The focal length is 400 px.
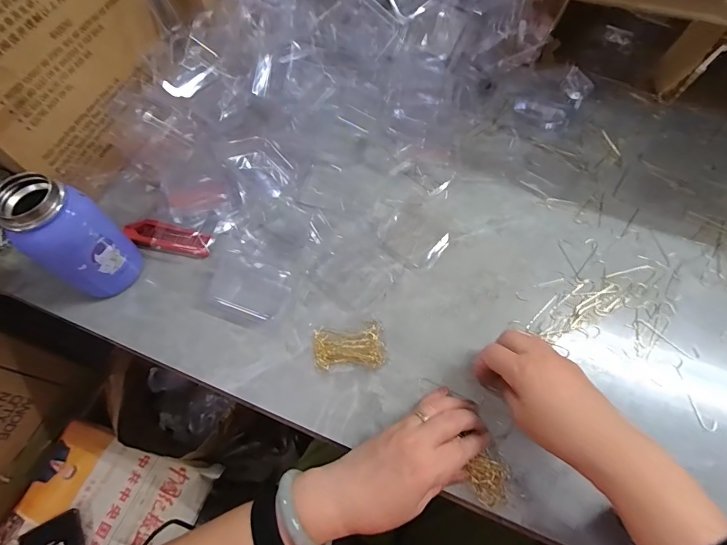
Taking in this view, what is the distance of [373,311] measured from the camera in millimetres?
440

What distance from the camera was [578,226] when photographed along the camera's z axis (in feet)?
1.595

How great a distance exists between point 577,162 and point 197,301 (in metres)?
0.509

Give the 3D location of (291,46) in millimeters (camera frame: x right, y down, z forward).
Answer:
(-93, -292, 499)

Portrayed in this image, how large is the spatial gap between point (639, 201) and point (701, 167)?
121mm

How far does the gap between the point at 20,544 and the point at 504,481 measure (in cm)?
68.3

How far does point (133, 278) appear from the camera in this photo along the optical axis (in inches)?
17.81

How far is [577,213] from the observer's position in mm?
495

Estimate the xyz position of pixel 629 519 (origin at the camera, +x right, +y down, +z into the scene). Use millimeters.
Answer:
(172, 160, 269)

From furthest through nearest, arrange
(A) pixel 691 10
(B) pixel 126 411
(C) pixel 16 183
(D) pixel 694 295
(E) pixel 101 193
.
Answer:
(B) pixel 126 411
(E) pixel 101 193
(D) pixel 694 295
(A) pixel 691 10
(C) pixel 16 183

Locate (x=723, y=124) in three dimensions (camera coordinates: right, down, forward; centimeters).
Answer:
(51.1, -21.2, 57.2)

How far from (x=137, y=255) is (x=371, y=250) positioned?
278 mm

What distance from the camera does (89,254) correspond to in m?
0.382

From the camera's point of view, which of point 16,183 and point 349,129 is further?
point 349,129

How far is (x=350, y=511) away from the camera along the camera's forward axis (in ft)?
1.029

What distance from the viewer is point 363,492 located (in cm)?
31.7

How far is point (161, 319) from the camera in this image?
43.6 centimetres

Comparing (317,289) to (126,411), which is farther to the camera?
(126,411)

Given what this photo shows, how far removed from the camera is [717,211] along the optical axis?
500mm

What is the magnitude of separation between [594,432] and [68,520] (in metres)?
0.706

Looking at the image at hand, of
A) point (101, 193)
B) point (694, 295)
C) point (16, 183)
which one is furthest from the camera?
point (101, 193)

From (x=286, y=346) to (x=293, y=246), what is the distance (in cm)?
12.0

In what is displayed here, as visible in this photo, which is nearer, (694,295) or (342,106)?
(694,295)
